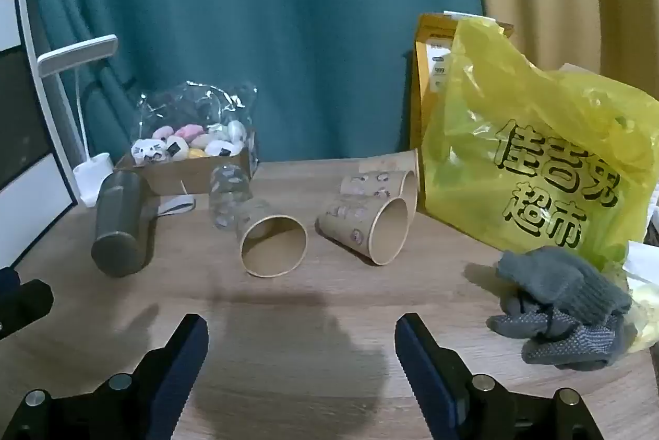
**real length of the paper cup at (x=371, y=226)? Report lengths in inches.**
3.7

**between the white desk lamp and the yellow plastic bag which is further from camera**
white desk lamp

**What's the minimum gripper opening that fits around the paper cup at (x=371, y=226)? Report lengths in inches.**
2.3

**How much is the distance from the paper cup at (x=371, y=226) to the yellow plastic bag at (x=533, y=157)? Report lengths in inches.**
8.1

